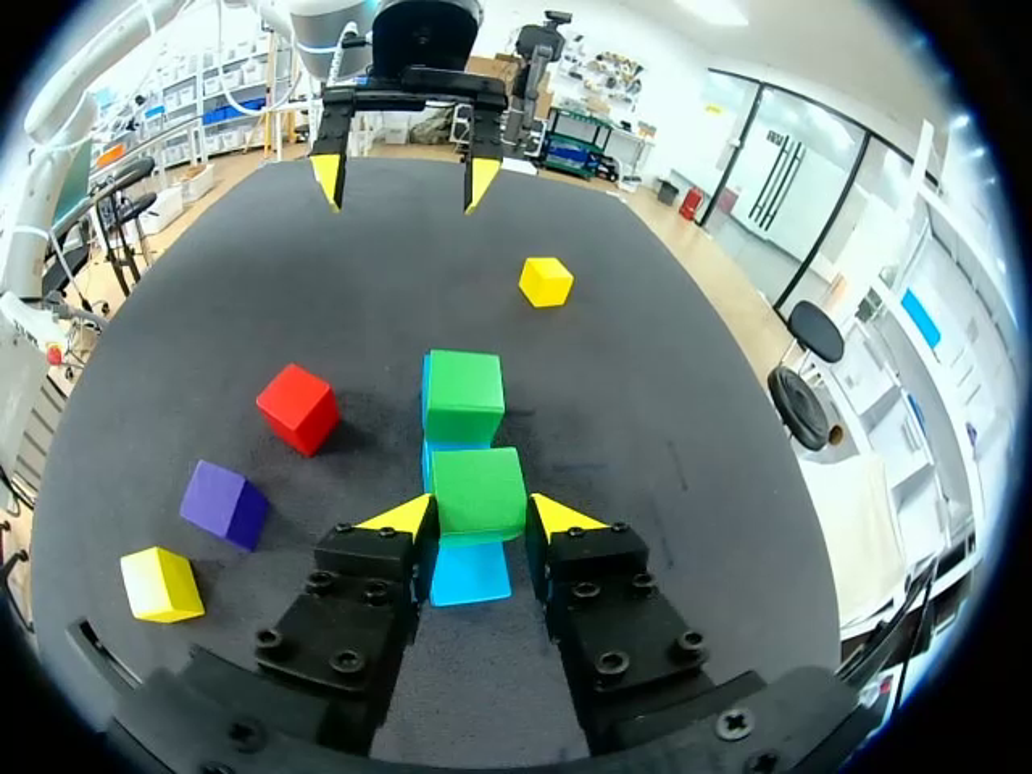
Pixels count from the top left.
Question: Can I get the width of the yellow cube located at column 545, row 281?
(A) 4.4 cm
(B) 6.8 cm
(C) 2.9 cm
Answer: A

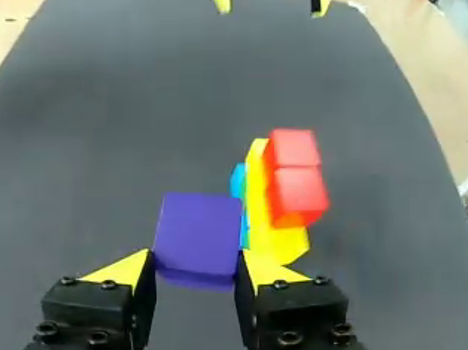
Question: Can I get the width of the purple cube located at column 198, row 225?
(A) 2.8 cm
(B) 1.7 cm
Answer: A

